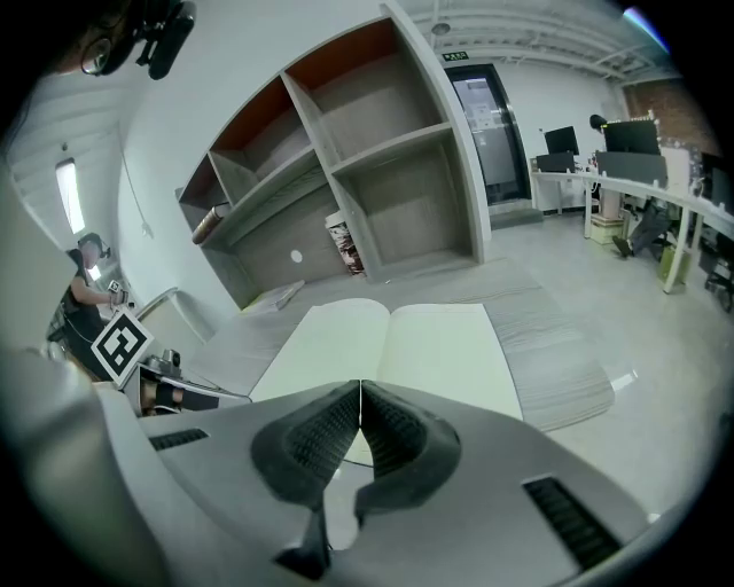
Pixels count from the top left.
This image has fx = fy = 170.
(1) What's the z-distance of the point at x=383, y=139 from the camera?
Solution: About 13.3 in.
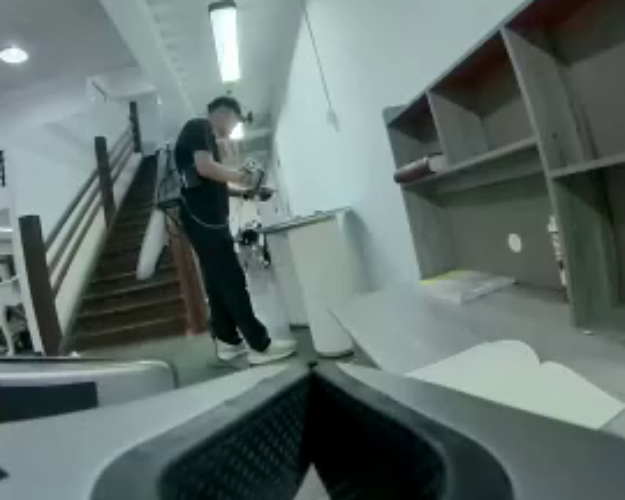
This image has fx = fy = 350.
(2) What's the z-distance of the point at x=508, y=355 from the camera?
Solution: About 20.2 in.
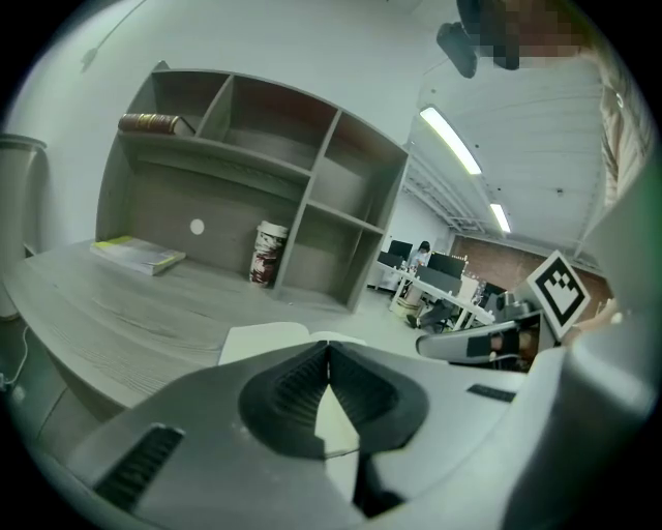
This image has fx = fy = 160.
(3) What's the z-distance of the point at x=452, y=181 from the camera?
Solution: About 102.6 in.
